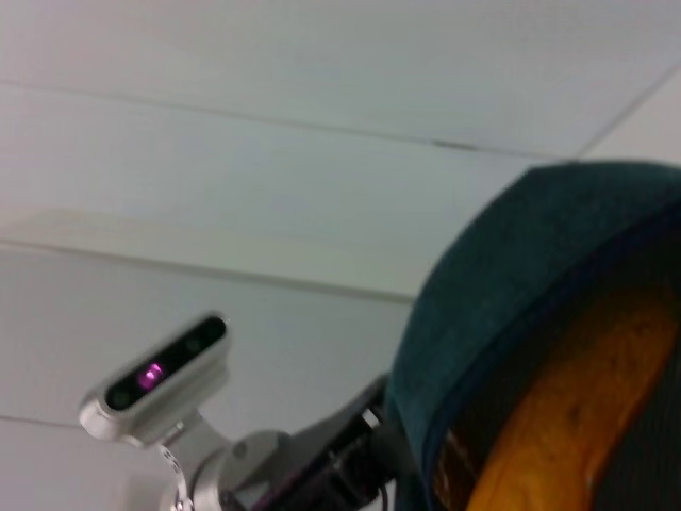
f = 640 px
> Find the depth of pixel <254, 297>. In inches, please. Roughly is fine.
It's roughly 51 inches from the lens.
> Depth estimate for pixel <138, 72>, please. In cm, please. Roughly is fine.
It's roughly 56 centimetres from the lens.
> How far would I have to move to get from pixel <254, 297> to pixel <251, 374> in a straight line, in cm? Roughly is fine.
Roughly 16 centimetres in a straight line.
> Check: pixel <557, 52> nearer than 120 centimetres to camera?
Yep.
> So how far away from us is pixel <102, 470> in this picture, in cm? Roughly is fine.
About 133 centimetres from the camera.
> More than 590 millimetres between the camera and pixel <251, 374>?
Yep.
